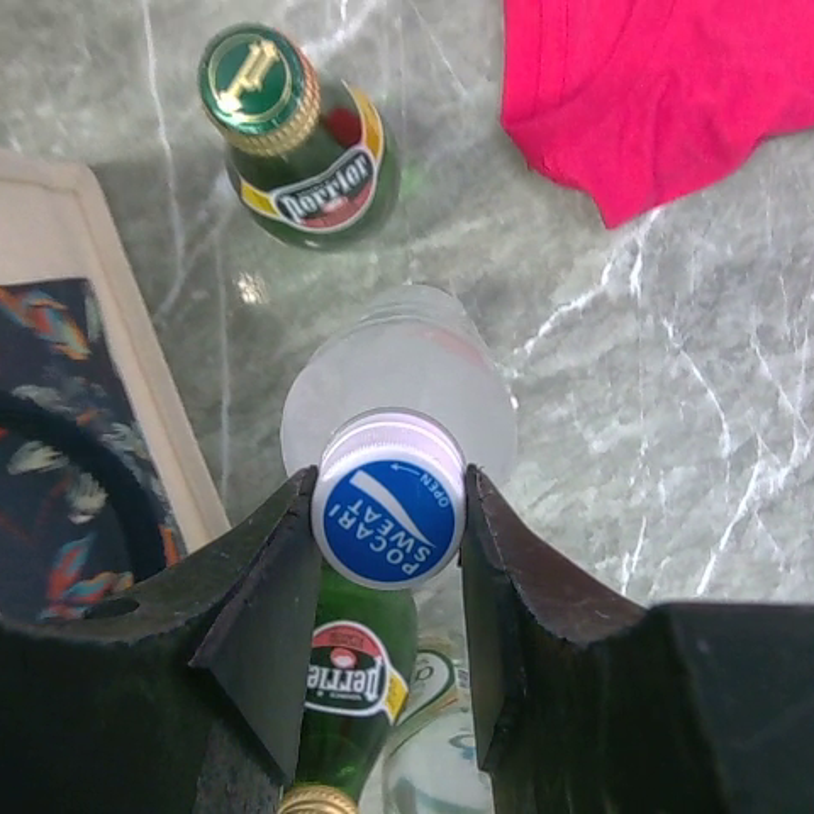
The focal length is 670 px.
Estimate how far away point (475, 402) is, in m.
0.181
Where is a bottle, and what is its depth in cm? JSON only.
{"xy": [411, 389], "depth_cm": 17.1}
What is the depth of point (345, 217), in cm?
24.2
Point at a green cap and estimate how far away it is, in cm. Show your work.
Pixel: (253, 77)
Edges: (201, 65), (302, 95)
Size in the image = sqrt((302 - 201)^2 + (95 - 65)^2) = 105 px
Actual size: about 2.4 cm
Depth = focal length * actual size / size in the image = 670 * 2.4 / 105 = 15.3 cm
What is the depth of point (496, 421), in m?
0.189
